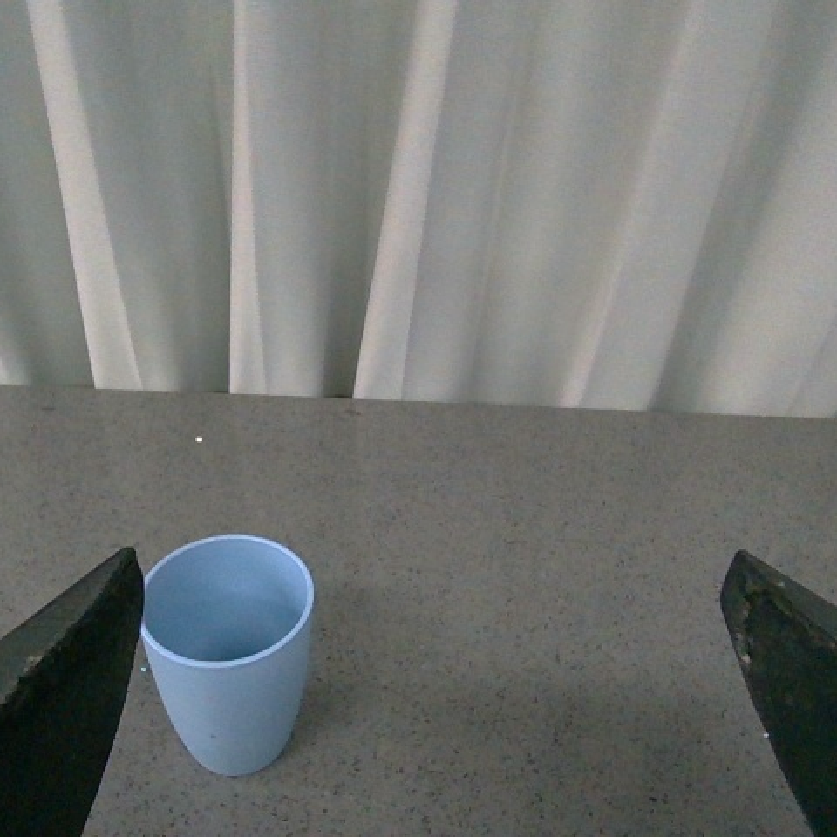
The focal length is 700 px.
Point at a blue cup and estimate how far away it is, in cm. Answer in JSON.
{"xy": [229, 600], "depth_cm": 35.7}
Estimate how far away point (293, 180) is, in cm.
54.3
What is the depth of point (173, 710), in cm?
31.4
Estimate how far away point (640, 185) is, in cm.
54.2
